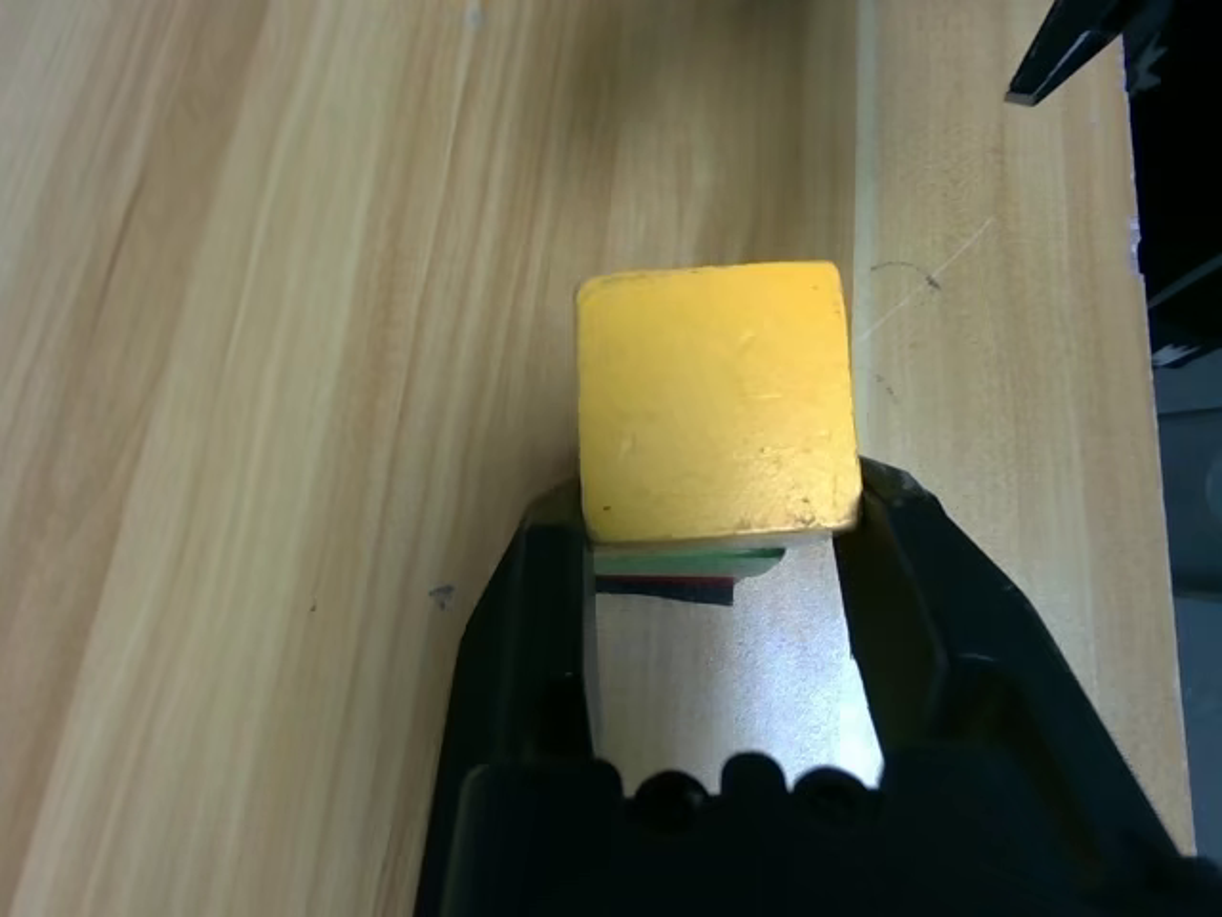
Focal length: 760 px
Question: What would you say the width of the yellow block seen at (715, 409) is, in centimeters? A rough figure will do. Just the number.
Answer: 4

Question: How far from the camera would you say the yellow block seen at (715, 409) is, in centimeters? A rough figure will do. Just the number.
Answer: 11

